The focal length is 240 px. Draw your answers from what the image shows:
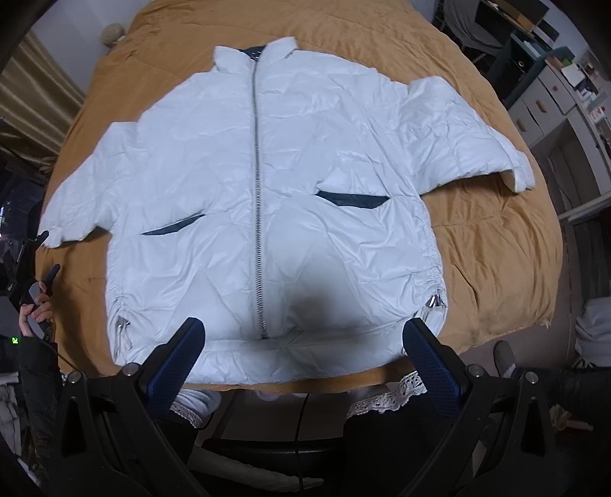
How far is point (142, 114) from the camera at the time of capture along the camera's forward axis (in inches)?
16.69

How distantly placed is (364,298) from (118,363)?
40.7cm

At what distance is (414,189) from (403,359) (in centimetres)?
25.7

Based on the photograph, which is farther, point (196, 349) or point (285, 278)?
point (285, 278)

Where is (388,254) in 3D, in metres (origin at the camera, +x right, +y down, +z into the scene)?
(0.118, 0.005, 0.308)

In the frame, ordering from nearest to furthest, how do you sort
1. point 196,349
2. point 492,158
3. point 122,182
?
point 196,349 < point 492,158 < point 122,182

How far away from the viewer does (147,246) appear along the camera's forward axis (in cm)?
34.4

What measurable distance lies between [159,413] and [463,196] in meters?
0.490

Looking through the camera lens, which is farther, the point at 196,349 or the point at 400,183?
the point at 400,183

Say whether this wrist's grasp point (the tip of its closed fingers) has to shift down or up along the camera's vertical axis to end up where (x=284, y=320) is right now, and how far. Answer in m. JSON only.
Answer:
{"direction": "down", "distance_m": 0.051}

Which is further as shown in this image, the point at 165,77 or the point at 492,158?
the point at 165,77

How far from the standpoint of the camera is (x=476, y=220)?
0.346m

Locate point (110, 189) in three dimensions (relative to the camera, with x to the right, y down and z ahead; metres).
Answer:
(-0.394, -0.128, 0.352)

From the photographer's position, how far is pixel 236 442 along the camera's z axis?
0.360 m

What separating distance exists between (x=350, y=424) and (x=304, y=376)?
0.468 feet

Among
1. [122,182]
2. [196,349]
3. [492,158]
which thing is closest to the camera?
[196,349]

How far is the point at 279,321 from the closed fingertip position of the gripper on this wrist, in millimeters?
171

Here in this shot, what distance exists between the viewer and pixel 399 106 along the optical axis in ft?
1.272

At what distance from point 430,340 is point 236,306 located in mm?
256

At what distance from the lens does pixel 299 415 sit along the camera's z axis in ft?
2.402

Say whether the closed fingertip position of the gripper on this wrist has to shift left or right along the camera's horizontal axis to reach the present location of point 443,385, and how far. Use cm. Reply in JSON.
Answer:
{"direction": "right", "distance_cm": 5.2}

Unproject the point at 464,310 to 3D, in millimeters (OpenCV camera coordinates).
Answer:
(265, 96, 309)

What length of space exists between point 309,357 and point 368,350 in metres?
0.076

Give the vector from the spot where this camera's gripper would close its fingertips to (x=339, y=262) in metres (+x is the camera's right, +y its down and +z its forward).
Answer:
(0.048, -0.022, 0.183)

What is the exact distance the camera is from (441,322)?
26.8cm

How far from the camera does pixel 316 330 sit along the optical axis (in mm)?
283

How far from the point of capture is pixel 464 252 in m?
0.334
